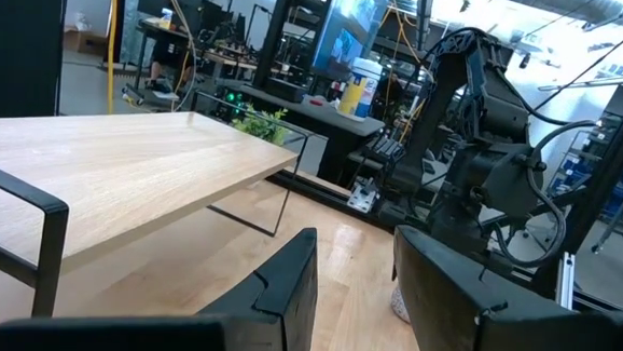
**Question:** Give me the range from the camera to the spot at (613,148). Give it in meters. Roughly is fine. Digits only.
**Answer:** 0.63

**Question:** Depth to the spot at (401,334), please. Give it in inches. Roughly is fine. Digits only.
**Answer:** 18

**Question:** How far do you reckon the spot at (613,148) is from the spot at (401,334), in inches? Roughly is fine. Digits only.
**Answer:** 21

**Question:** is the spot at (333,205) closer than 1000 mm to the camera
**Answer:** yes

